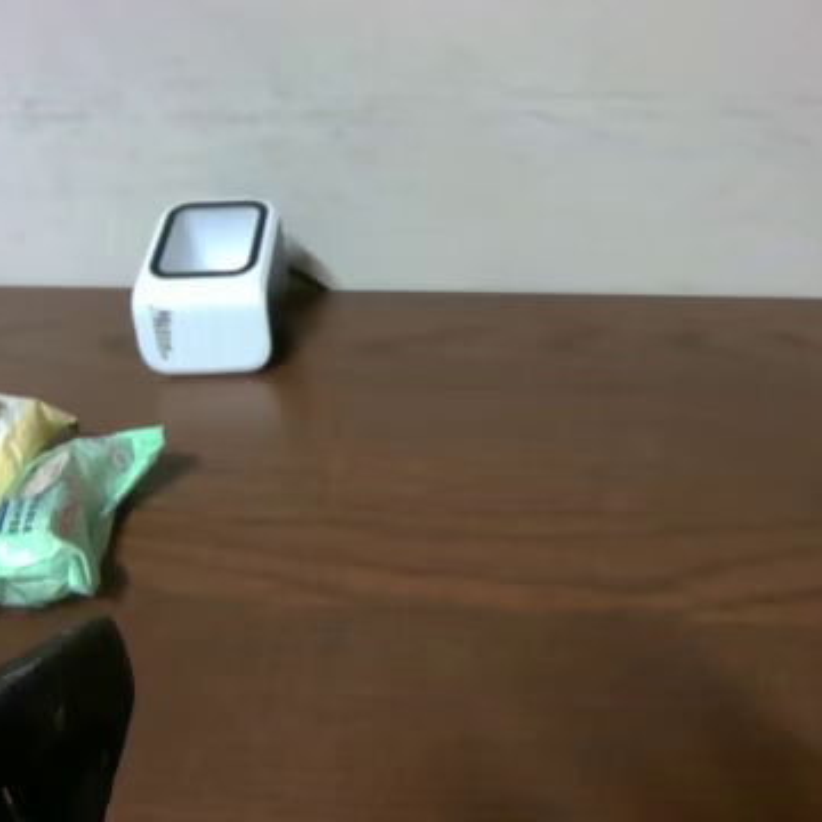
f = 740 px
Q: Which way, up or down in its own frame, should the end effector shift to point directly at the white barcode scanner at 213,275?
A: Shift down.
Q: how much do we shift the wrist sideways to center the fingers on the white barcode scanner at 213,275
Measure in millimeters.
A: Around 184 millimeters left.
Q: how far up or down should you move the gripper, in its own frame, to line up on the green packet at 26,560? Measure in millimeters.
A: The gripper should go 113 millimeters down.
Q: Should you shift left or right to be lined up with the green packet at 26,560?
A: Pretty sure it's left.
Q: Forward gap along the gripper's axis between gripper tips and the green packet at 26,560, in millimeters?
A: 177 millimeters or so.
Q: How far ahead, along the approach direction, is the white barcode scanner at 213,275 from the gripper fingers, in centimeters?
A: Something like 39.9 centimeters.
